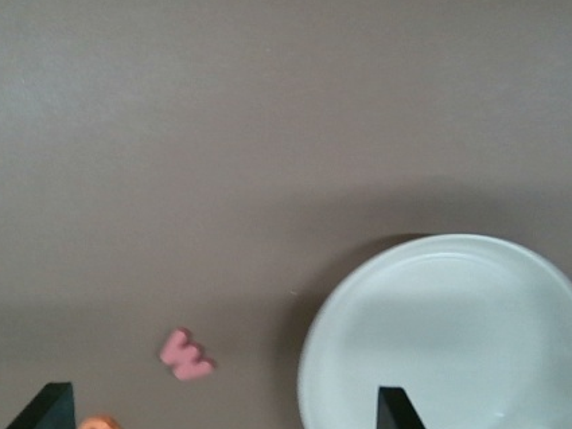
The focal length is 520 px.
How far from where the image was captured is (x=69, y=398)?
5.57 inches

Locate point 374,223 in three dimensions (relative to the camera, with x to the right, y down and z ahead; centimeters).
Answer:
(5.9, 0.6, 35.3)

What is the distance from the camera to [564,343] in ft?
1.17

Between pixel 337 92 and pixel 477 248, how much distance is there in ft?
0.45

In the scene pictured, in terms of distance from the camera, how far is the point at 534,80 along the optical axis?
1.137 ft

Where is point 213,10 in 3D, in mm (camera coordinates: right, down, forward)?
(-46, -131, 329)

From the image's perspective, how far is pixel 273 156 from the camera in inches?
13.50

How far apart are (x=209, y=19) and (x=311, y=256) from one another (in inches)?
6.62

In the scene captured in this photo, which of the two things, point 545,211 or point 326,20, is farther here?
point 545,211

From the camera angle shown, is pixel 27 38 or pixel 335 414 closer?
pixel 27 38

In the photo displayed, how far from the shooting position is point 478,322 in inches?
14.17

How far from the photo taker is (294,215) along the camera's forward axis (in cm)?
34.9

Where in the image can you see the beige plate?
(450, 361)

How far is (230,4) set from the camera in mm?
329

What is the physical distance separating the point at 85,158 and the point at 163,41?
9.2cm

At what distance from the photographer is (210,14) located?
0.33 metres

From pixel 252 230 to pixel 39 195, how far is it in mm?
143
